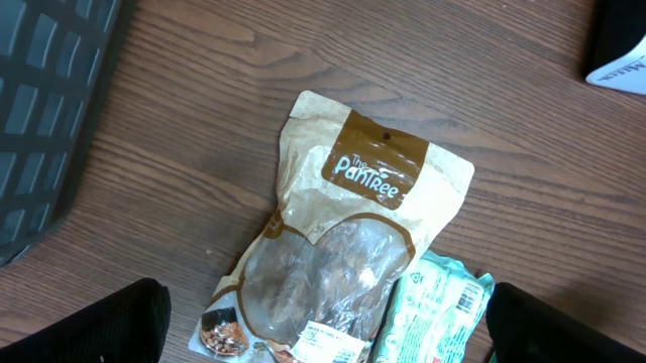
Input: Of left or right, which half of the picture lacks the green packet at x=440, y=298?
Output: left
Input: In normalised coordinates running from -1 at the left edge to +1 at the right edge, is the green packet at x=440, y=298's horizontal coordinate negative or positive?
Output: positive
